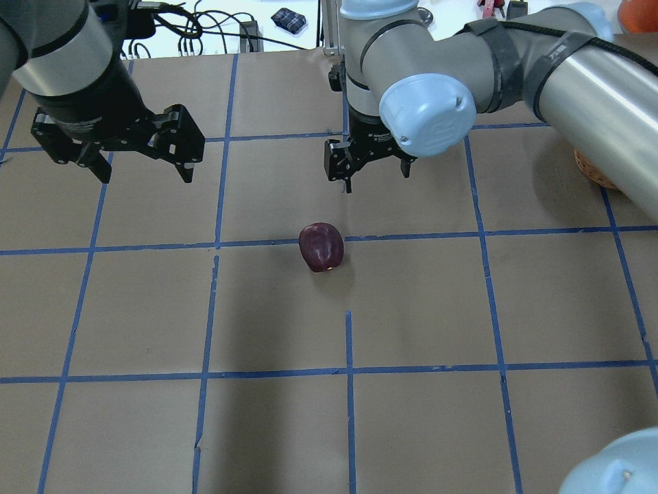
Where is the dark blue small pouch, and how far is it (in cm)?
(289, 20), 120.9 cm
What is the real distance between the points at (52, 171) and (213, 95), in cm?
36.6
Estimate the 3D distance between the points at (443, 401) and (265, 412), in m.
0.283
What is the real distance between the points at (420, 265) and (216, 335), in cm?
37.6
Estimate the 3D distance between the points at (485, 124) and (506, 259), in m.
0.298
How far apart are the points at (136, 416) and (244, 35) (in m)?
0.893
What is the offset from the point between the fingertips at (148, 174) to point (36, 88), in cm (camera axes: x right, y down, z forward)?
-1.1, -3.6, -18.1
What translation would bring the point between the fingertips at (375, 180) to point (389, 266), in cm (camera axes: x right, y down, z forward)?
3.5, 13.8, 12.5
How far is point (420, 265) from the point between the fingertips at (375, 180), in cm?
20.4
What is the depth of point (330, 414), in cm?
76.2
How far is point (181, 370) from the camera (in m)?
0.801
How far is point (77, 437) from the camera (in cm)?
76.8
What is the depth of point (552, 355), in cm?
77.6
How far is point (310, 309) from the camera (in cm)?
83.2
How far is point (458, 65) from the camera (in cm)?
42.1
